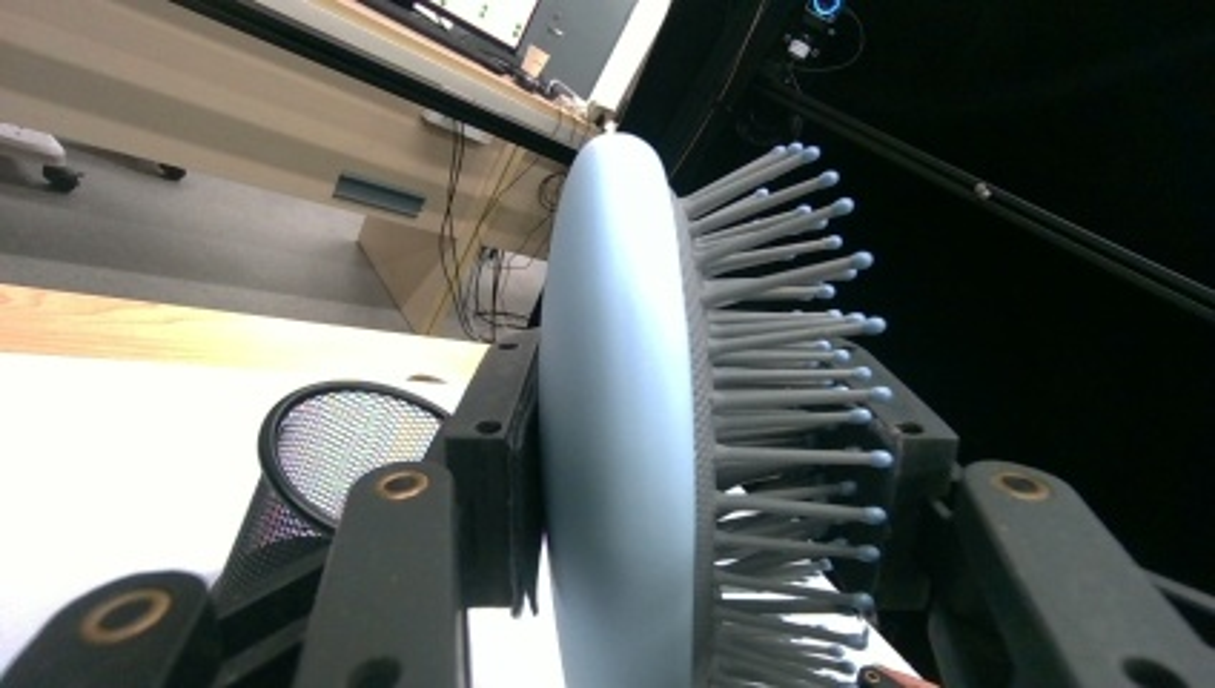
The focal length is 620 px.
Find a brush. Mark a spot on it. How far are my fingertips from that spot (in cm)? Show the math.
Where the fingertips would meet: at (665, 379), depth ≈ 11.2 cm
Brush: at (671, 305), depth ≈ 7.7 cm
Ahead = object depth - fingertip depth = 7.7 - 11.2 = -3.5 cm
Right of the fingertips ≈ -0.3 cm
Down from the fingertips ≈ -1.1 cm
Total distance = sqrt(ahead^2 + right^2 + down^2) = sqrt((-3.5)^2 + (-0.3)^2 + (-1.1)^2) = 3.7 cm
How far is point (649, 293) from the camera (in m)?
0.08
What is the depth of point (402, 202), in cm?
150.5
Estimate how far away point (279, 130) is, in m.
1.27
